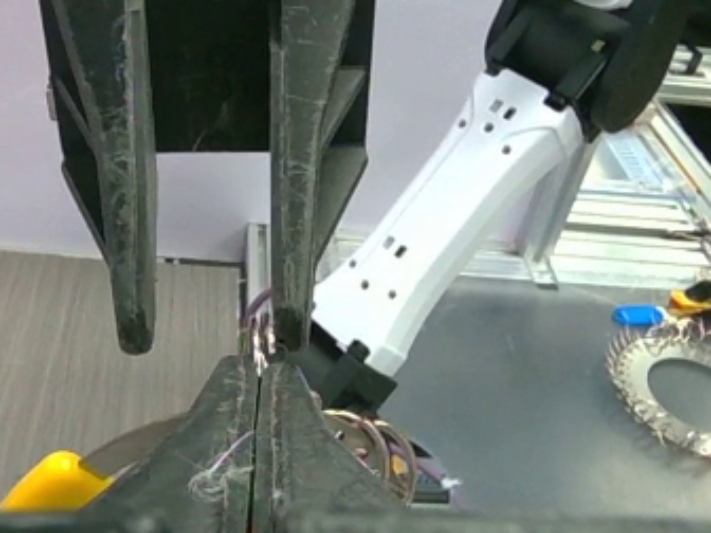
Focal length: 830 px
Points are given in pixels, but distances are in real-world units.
How far would I have to move to get from the spot at pixel (144, 273) to the spot at pixel (678, 218) in a straight line? It comes to 93.4 cm.
Estimate the camera's range to the spot at pixel (41, 197). It's roughly 77.5 cm from the lens.
Looking at this photo, what's the depth of the spot at pixel (375, 244)? 51.8 cm.
Looking at this photo, would you say the spot at pixel (635, 77) is nearer to the camera than the spot at pixel (204, 476)? Yes or no? No
I want to know how far the spot at pixel (41, 197) is from the spot at pixel (375, 244). approx 41.0 cm
What is the depth value of the spot at pixel (481, 89)? 51.7 cm, roughly.
farther from camera: the spot at pixel (144, 273) than the spot at pixel (678, 218)? Yes or no? No
